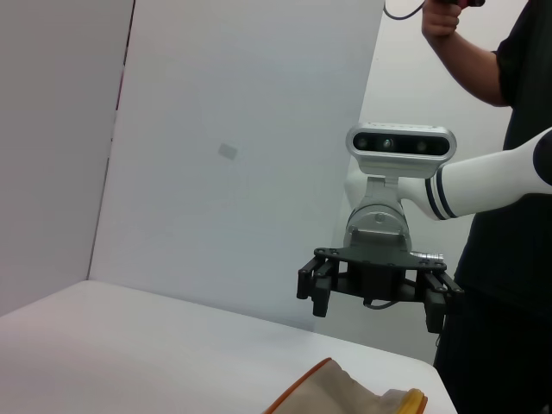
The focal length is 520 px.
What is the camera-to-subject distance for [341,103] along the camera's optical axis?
0.837 meters

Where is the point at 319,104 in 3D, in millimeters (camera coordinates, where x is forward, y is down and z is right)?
(840, -167, 79)

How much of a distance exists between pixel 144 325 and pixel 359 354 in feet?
1.057

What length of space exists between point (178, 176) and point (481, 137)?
3.866 feet

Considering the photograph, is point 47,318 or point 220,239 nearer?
point 47,318

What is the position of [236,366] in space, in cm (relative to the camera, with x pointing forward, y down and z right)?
(67.3, 20.1, -4.3)

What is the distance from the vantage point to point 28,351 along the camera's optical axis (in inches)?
23.73

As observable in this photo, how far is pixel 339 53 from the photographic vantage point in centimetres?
82.8

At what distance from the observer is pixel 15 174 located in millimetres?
640

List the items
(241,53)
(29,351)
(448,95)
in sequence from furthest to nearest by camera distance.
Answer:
(448,95)
(241,53)
(29,351)

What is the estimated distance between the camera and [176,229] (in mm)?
886

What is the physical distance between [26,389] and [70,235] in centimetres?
32.9

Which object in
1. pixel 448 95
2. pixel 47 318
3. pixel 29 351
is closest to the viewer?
pixel 29 351

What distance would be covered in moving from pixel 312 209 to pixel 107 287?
0.366m

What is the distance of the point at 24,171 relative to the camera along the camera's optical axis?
2.162 ft

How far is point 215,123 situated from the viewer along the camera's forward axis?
0.861 meters

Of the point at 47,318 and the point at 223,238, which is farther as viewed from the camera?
the point at 223,238

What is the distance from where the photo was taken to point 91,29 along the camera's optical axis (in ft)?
2.461

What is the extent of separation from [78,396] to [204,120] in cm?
47.8

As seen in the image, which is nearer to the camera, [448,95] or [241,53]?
[241,53]

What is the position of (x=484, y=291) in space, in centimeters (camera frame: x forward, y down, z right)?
(94.6, 14.6, 38.2)

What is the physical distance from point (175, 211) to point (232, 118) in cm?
18.3

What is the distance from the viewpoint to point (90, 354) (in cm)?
62.5
